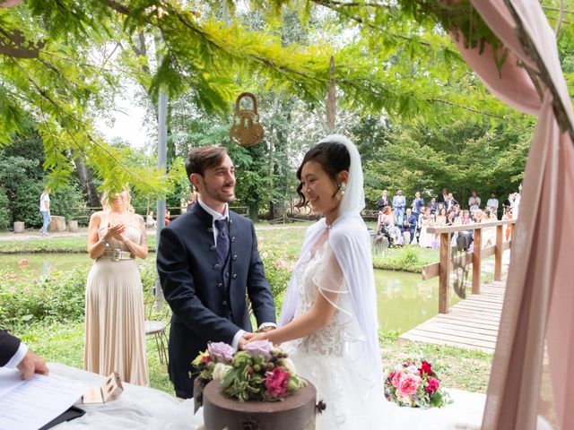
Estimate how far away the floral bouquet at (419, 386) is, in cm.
252.9
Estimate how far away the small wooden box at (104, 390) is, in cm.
160.6
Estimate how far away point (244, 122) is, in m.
2.693
